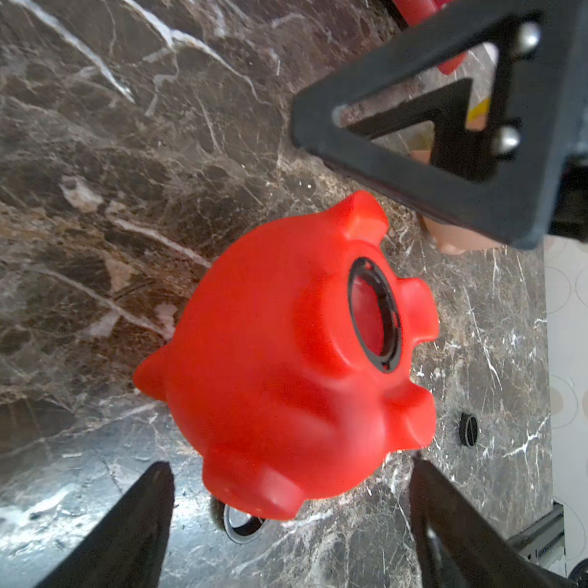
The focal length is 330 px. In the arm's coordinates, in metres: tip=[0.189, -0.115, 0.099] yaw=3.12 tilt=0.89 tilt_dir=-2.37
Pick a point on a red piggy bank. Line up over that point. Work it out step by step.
Red piggy bank: at (279, 374)
Spot straight below the gripper: (265, 468)
Gap right in the image ≈ -0.002 m
Gap up in the image ≈ 0.028 m
Image right, in the arm's axes = (cos(yaw), sin(yaw)) = (cos(3.12), sin(3.12)) = (-1.000, 0.022)
Image up, in the arm's axes = (-sin(yaw), cos(yaw)) = (-0.022, -1.000)
Move = gap right × image right + gap up × image up = -0.002 × (-1.000, 0.022) + 0.028 × (-0.022, -1.000) = (0.001, -0.028) m
Goal = tip + move = (0.189, -0.115) + (0.001, -0.028) = (0.190, -0.143) m
Distance to move = √(0.001² + (-0.028)²) = 0.028 m
Already lined up (within 0.02 m)? 0.028 ≥ 0.02, so no
